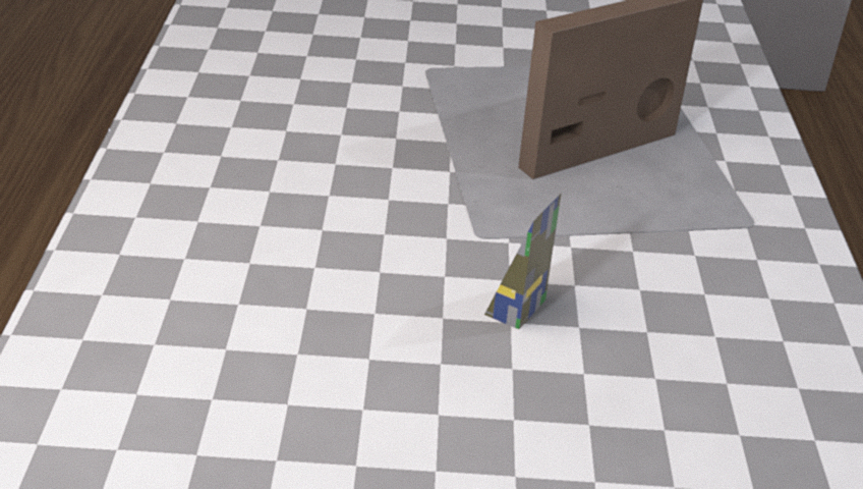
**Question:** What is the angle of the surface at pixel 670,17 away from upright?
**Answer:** 0°

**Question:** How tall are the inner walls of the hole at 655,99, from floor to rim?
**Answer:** 0.3 inches

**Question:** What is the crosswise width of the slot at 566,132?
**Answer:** 0.6 inches

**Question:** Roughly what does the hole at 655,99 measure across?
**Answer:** 1.8 inches

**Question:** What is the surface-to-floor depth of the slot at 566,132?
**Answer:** 0.6 inches

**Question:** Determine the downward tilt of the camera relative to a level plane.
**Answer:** 36°

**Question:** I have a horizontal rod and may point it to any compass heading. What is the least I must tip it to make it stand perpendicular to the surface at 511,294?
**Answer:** 0°

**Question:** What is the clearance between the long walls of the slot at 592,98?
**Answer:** 0.3 inches

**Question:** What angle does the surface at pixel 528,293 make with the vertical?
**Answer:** 0°

